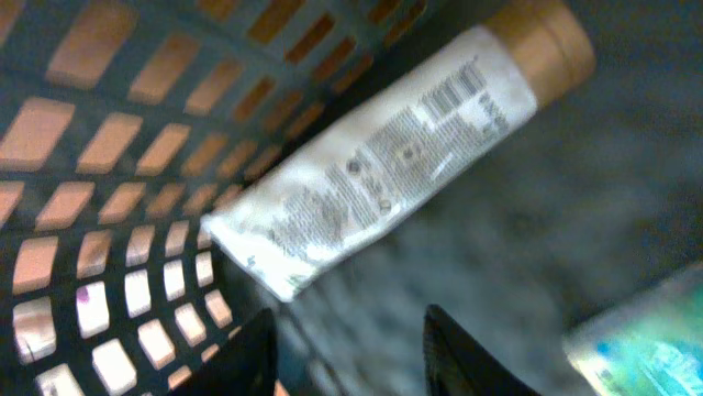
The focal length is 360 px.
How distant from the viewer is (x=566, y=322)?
0.186 meters

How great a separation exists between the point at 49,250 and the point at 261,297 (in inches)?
4.97

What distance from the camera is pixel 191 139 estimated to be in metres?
0.156

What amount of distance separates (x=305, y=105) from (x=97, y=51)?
0.102 metres

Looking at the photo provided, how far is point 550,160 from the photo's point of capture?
0.600ft

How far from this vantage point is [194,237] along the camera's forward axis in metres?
0.223

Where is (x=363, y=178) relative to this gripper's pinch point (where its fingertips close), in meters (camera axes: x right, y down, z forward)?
(0.006, -0.044, 0.087)

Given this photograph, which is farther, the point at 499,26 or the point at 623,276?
the point at 623,276

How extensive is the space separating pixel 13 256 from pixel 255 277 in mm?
127

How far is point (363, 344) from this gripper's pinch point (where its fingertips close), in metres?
0.146

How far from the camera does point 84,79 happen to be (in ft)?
0.340

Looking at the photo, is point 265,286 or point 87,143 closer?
point 87,143

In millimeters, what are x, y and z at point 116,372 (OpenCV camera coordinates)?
(-115, 84, 171)

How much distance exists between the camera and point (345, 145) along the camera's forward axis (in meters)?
0.181

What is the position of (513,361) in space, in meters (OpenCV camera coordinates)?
(0.089, 0.090, 0.197)

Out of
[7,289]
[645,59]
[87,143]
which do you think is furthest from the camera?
[645,59]

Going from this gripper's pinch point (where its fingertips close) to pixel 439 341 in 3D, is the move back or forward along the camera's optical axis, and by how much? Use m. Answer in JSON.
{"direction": "back", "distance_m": 0.021}

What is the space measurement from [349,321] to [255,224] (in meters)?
0.087

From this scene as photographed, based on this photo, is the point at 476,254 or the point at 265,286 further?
the point at 265,286

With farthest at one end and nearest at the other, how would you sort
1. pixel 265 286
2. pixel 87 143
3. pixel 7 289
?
1. pixel 265 286
2. pixel 7 289
3. pixel 87 143

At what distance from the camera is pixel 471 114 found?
154mm

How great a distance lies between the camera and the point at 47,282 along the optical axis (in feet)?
0.516

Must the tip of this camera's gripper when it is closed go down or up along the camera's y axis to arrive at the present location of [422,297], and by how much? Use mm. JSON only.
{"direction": "down", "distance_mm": 25}

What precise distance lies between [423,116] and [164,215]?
0.144 m

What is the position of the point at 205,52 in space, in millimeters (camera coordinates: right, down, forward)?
(-51, -51, 123)

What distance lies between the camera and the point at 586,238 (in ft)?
0.591

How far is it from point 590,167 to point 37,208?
24.2cm
